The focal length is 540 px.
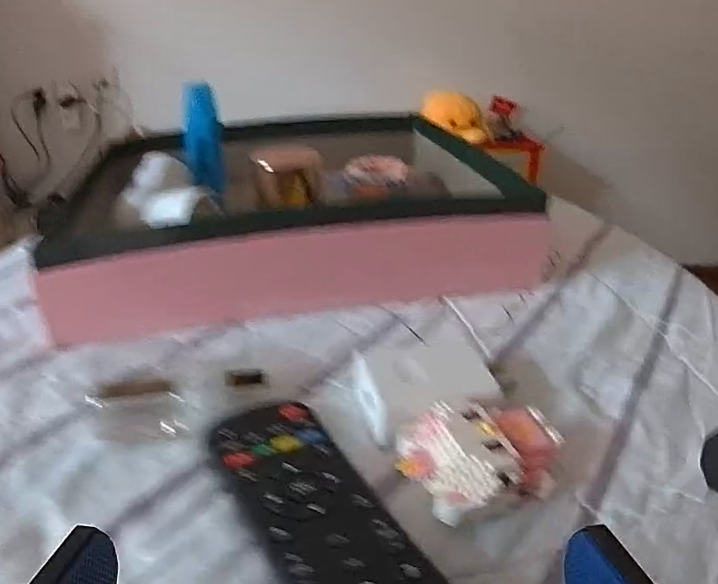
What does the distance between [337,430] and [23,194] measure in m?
1.385

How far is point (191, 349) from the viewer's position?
0.252m

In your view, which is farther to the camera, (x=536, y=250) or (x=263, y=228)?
(x=536, y=250)

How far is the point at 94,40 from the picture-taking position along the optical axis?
1124mm

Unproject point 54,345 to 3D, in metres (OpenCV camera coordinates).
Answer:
(-0.161, 0.024, 0.254)

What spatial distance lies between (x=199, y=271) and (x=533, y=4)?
4.754 ft

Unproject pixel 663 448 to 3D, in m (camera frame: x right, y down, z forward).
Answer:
(0.125, 0.059, 0.189)

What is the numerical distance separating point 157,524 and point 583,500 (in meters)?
0.149

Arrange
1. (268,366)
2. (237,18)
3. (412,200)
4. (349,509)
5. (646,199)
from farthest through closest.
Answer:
(646,199) → (237,18) → (412,200) → (268,366) → (349,509)

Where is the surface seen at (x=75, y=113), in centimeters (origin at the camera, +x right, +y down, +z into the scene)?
(-70.0, -47.6, 118.5)

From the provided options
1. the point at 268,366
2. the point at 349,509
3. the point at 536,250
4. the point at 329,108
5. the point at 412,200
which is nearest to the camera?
the point at 349,509

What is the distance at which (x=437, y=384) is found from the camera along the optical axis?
0.659 ft

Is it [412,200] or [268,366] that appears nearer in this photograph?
[268,366]

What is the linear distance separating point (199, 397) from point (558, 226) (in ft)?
0.973

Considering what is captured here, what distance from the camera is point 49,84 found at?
1.142 metres

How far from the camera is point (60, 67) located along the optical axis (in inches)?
44.47

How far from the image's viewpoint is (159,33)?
45.84 inches

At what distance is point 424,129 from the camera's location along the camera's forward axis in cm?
46.3

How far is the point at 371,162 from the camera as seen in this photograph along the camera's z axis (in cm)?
42.5

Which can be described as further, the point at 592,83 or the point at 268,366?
the point at 592,83

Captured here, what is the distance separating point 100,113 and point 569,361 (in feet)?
4.326

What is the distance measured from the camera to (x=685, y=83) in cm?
150.6

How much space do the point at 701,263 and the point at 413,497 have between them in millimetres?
2216
